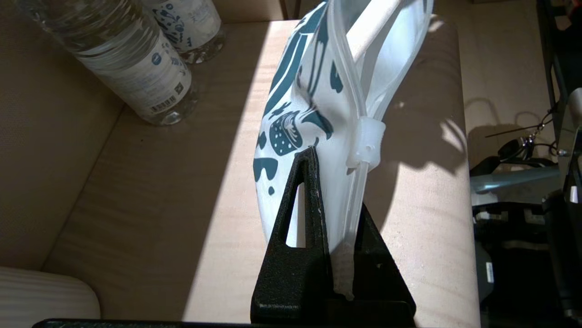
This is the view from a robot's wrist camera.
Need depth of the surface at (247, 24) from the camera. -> approx. 0.360 m
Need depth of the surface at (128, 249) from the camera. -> approx. 0.257 m
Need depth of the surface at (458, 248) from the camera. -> approx. 0.212 m
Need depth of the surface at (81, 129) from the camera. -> approx. 0.291 m
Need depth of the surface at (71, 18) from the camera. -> approx. 0.200 m
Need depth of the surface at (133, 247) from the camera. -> approx. 0.257 m
